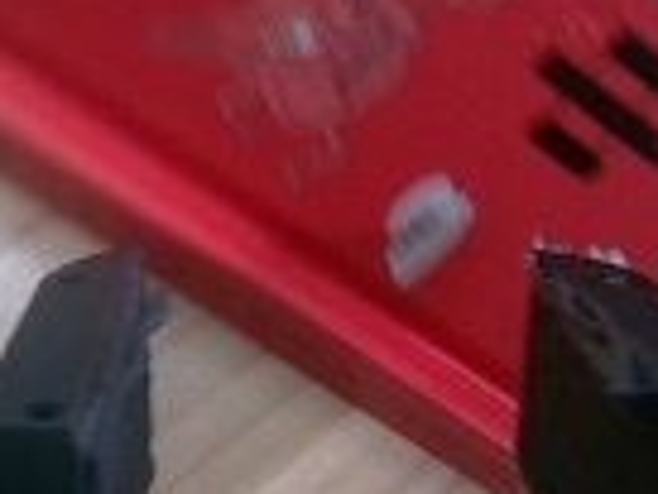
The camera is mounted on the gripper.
[request] What is the depth value of point column 122, row 352?
a. 16 centimetres
b. 4 centimetres
c. 8 centimetres
[reply] c
[request] Looking at this photo, what's the depth of point column 636, row 304?
a. 9 centimetres
b. 14 centimetres
[reply] a
[request] Where along the depth axis is point column 626, row 333, counting from the camera?
a. 8 centimetres
b. 13 centimetres
[reply] a
[request] How far off is point column 122, row 83 from whoever took this picture?
a. 33 centimetres
b. 7 centimetres
c. 11 centimetres
d. 19 centimetres
[reply] c
[request] Depth estimate for point column 36, row 362, please.
a. 4 centimetres
b. 2 centimetres
c. 8 centimetres
d. 1 centimetre
[reply] c
[request] What's the distance from my viewpoint to point column 208, row 318?
a. 12 centimetres
b. 8 centimetres
[reply] a
